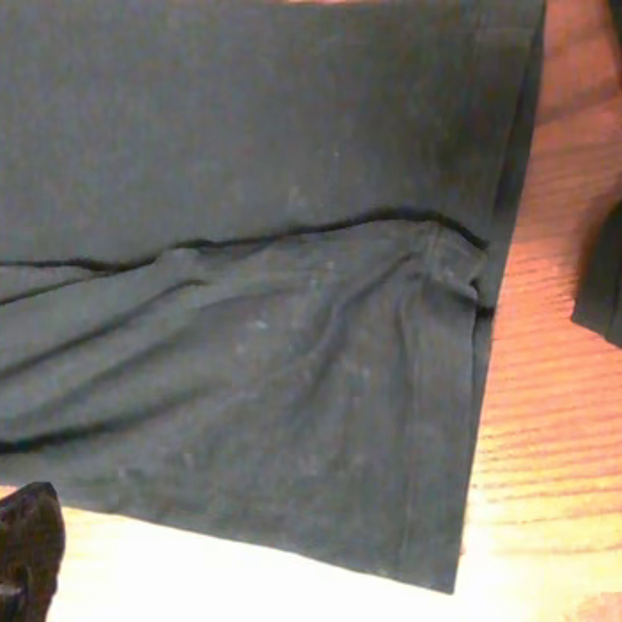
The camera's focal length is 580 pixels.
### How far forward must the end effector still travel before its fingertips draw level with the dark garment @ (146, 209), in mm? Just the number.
191

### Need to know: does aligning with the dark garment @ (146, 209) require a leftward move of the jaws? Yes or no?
yes

